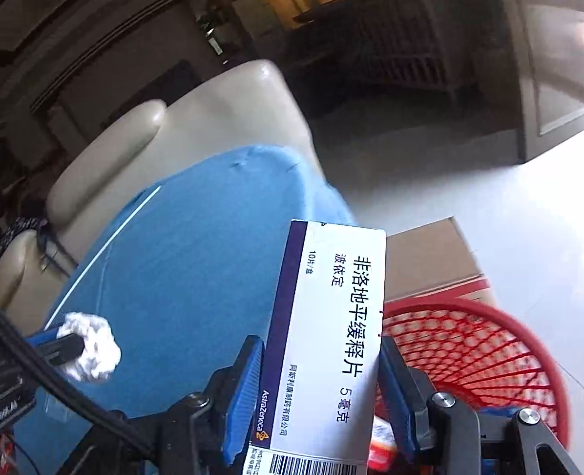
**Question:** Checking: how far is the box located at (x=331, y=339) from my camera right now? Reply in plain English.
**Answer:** The box located at (x=331, y=339) has a depth from the camera of 11 centimeters.

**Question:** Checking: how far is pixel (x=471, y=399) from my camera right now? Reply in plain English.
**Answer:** Pixel (x=471, y=399) has a depth from the camera of 26 centimeters.

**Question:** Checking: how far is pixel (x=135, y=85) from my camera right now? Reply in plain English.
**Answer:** Pixel (x=135, y=85) has a depth from the camera of 380 centimeters.

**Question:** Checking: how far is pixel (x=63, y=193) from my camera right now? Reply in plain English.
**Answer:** Pixel (x=63, y=193) has a depth from the camera of 74 centimeters.

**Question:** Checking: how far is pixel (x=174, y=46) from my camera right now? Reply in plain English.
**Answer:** Pixel (x=174, y=46) has a depth from the camera of 377 centimeters.

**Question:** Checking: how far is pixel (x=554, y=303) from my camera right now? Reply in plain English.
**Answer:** Pixel (x=554, y=303) has a depth from the camera of 60 centimeters.

